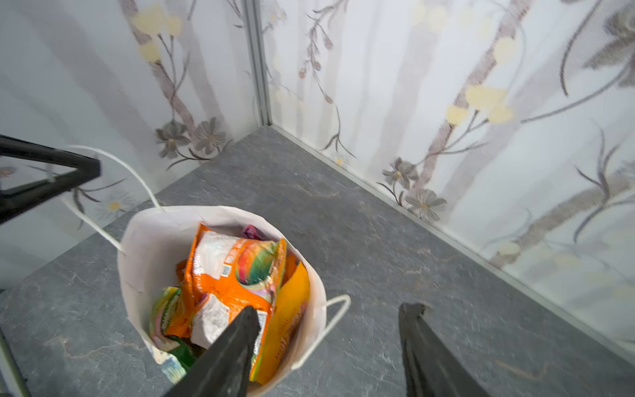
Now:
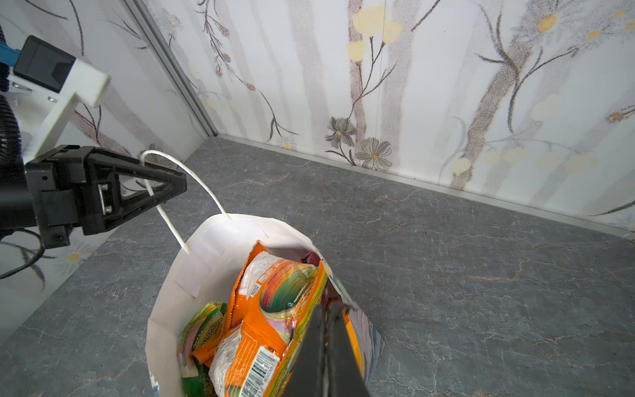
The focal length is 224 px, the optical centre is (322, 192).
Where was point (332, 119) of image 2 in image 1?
[398, 159]
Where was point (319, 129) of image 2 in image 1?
[380, 162]
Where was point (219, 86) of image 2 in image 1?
[296, 86]
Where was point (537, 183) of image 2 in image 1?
[578, 292]
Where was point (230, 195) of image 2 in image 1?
[277, 195]
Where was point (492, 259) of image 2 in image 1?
[518, 349]
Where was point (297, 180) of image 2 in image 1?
[345, 203]
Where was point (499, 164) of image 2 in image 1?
[549, 263]
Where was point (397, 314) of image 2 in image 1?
hidden
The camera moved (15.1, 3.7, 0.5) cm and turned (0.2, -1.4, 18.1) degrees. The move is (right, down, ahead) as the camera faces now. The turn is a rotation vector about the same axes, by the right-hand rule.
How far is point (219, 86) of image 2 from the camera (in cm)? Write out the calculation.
In image 1: (296, 86)
Lens distortion: small, but non-square pixels can throw off triangulation
Depth ~ 63.6 cm
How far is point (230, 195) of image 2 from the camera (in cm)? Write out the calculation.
In image 1: (277, 195)
Lens distortion: small
With the camera's turn undone = (277, 195) rotated by (-0.2, 1.4, -18.1) degrees = (286, 209)
Parallax in x = 286 - 230 = 56 px
Pixels from centre = 286 - 322 = -36 px
Depth = (focal length * move right - pixels from centre * move ahead) / parallax = (224 * 15.1 - (-36) * 0.5) / 56 = (3382.4 - (-18)) / 56 = 3400.4 / 56 = 60.7 cm
